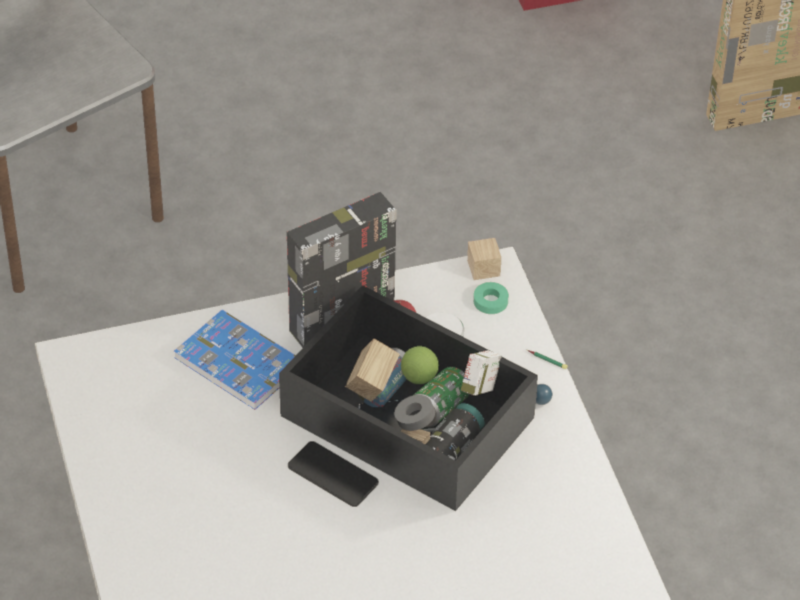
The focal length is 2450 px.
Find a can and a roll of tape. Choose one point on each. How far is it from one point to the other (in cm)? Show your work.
Can: at (444, 393), depth ≈ 436.1 cm
Roll of tape: at (487, 304), depth ≈ 460.0 cm
Offset across the image ≈ 18.0 cm
Depth offset = 460.0 - 436.1 = 23.9 cm
Straight-line distance = √(offset across the image² + depth offset²) = √(18.0² + 23.9²) = 29.9 cm
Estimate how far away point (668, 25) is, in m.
6.26
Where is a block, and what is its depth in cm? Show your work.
Pixel: (372, 370)
Edge pixels: (361, 395), (384, 345)
Apparent size = √((384 - 361)² + (395 - 345)²) = 55 px
Real size ≈ 9.8 cm
Depth = focal length · real size / apparent size = 2450 · 9.8 / 55 = 436.5 cm
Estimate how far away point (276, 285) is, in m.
5.63
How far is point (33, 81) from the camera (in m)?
5.40
